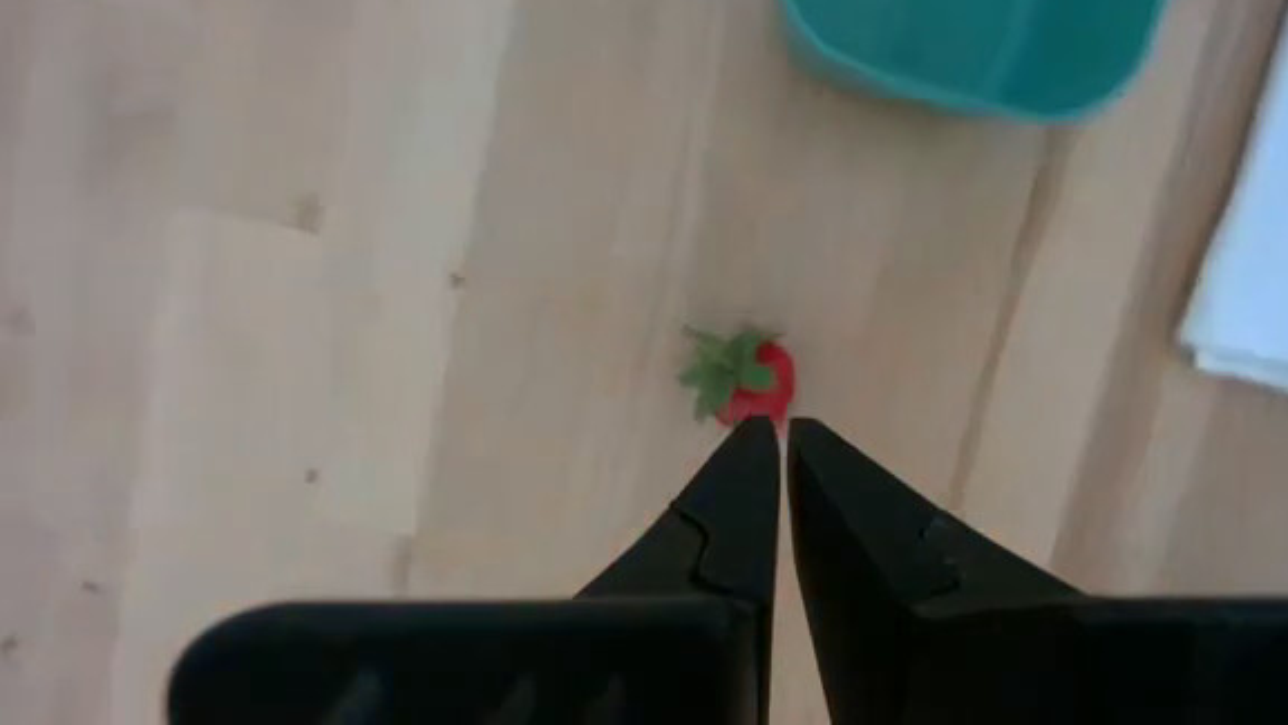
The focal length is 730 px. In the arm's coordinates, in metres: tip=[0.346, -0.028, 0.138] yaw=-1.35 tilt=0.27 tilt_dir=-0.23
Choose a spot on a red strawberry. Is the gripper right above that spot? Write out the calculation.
Red strawberry: pixel (739, 374)
Spot straight below the gripper: (706, 346)
Gap right in the picture ≈ 0.009 m
Gap up in the picture ≈ -0.007 m
Picture right, in the arm's axes = (cos(yaw), sin(yaw)) = (cos(-1.35), sin(-1.35)) = (0.219, -0.976)
Picture up, in the arm's axes = (-sin(yaw), cos(yaw)) = (0.976, 0.219)
Move = gap right · picture right + gap up · picture up = 0.009 · (0.219, -0.976) + (-0.007) · (0.976, 0.219) = (-0.005, -0.010) m
New position = tip + move = (0.346, -0.028) + (-0.005, -0.010) = (0.341, -0.038) m
Distance to move = √((-0.005)² + (-0.010)²) = 0.011 m
Lined up (within 0.02 m)? 0.011 < 0.02, so yes
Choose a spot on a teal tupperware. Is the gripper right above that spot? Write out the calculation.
Teal tupperware: pixel (971, 16)
Spot straight below the gripper: (706, 346)
Gap right in the picture ≈ 0.087 m
Gap up in the picture ≈ 0.108 m
Picture right, in the arm's axes = (cos(yaw), sin(yaw)) = (cos(-1.35), sin(-1.35)) = (0.219, -0.976)
Picture up, in the arm's axes = (-sin(yaw), cos(yaw)) = (0.976, 0.219)
Move = gap right · picture right + gap up · picture up = 0.087 · (0.219, -0.976) + 0.108 · (0.976, 0.219) = (0.124, -0.061) m
New position = tip + move = (0.346, -0.028) + (0.124, -0.061) = (0.470, -0.089) m
Distance to move = √(0.124² + (-0.061)²) = 0.138 m
Lined up (within 0.02 m)? 0.138 ≥ 0.02, so no
